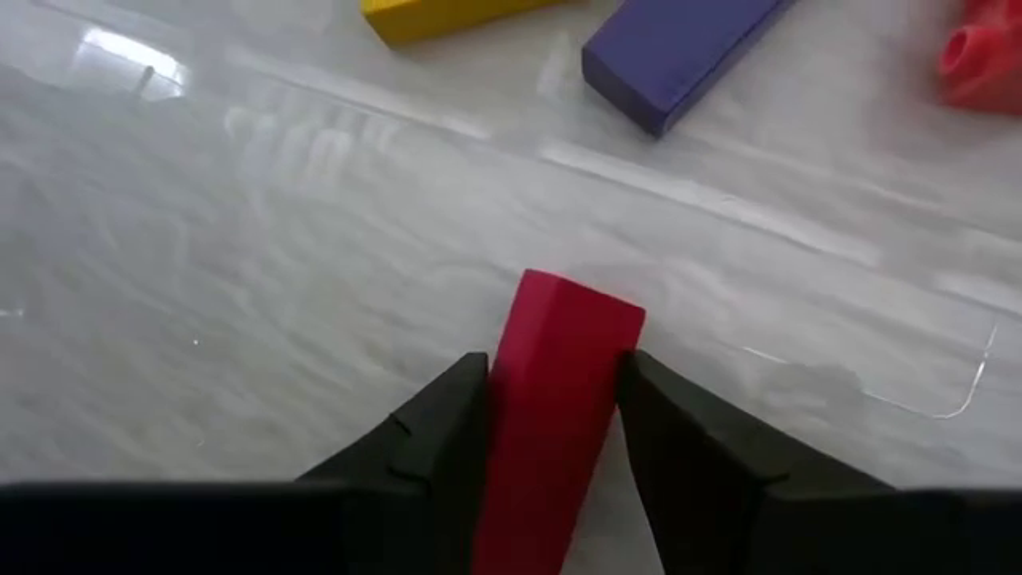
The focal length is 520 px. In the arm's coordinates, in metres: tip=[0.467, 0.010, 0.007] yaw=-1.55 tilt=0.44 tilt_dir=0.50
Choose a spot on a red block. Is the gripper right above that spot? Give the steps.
Red block: pixel (569, 320)
Going straight down, the gripper lands at: (561, 374)
Error right in the picture: about 0.003 m
Error up in the picture: about 0.012 m
Picture right, in the arm's axes = (cos(yaw), sin(yaw)) = (cos(-1.55), sin(-1.55)) = (0.021, -1.000)
Picture up, in the arm's axes = (-sin(yaw), cos(yaw)) = (1.000, 0.021)
Move = error right * picture right + error up * picture up = 0.003 * (0.021, -1.000) + 0.012 * (1.000, 0.021) = (0.012, -0.003) m
Target = tip + move = (0.467, 0.010) + (0.012, -0.003) = (0.479, 0.007) m
Distance to move = sqrt(0.012^2 + (-0.003)^2) = 0.012 m
Lined up (within 0.02 m)? 0.012 < 0.02, so yes
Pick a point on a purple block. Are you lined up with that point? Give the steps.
Purple block: pixel (679, 58)
Going straight down, the gripper lands at: (561, 374)
Error right in the picture: about 0.024 m
Error up in the picture: about 0.063 m
Picture right, in the arm's axes = (cos(yaw), sin(yaw)) = (cos(-1.55), sin(-1.55)) = (0.021, -1.000)
Picture up, in the arm's axes = (-sin(yaw), cos(yaw)) = (1.000, 0.021)
Move = error right * picture right + error up * picture up = 0.024 * (0.021, -1.000) + 0.063 * (1.000, 0.021) = (0.064, -0.023) m
Target = tip + move = (0.467, 0.010) + (0.064, -0.023) = (0.531, -0.013) m
Distance to move = sqrt(0.064^2 + (-0.023)^2) = 0.068 m
Lined up (within 0.02 m)? 0.068 >= 0.02, so no
